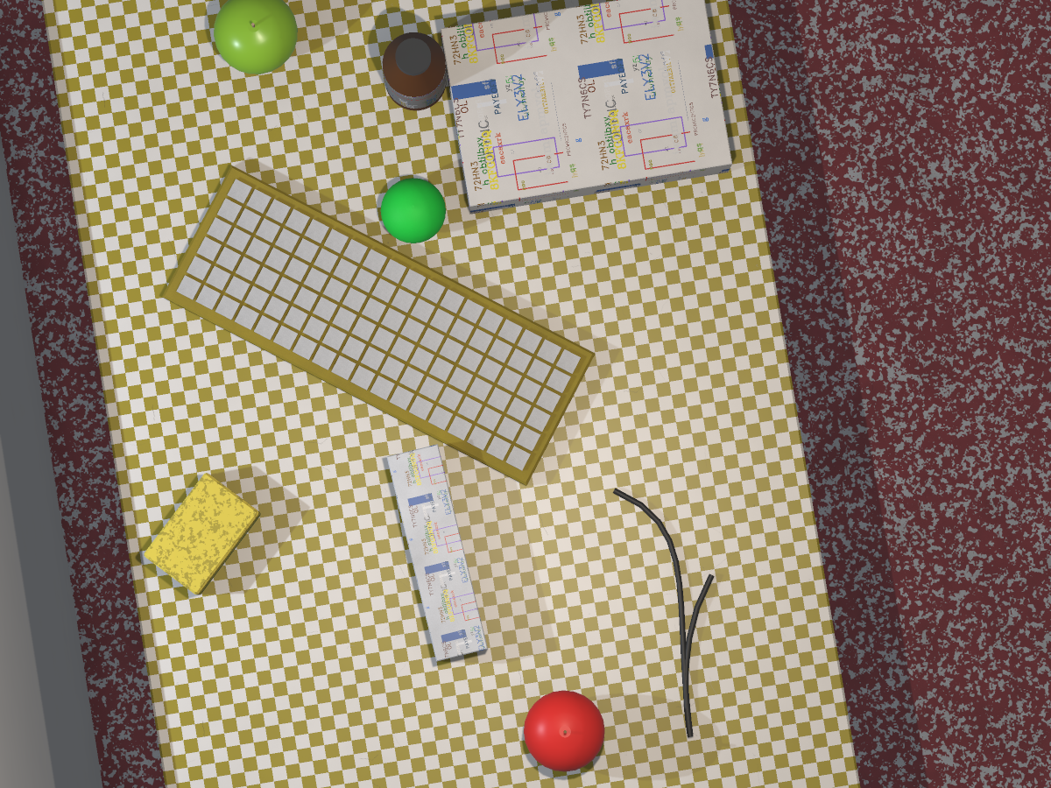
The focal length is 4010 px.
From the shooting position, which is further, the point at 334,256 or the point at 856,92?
the point at 856,92

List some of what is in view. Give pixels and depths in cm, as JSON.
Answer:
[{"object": "bottle", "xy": [414, 71], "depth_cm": 338.1}, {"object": "box", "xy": [437, 552], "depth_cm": 346.1}]

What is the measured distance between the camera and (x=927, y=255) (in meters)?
4.419

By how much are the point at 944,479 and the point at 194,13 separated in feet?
4.038

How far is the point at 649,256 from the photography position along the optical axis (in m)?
3.516

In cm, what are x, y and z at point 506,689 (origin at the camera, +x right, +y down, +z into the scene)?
(-1.6, 25.7, 349.0)

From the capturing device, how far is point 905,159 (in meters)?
4.426

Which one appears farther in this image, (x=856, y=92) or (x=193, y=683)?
(x=856, y=92)

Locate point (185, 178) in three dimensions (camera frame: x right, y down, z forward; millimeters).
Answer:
(-298, -189, 3516)

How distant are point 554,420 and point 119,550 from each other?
1.021 m

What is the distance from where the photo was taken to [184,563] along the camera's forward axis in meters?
3.460

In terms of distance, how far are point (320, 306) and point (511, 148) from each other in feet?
0.714

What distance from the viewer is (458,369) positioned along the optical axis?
11.452ft

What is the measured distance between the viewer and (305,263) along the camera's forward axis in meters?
3.495

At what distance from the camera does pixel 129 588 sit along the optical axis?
438.4 cm

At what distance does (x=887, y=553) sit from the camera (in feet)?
14.424

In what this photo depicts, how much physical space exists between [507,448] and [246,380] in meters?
0.236
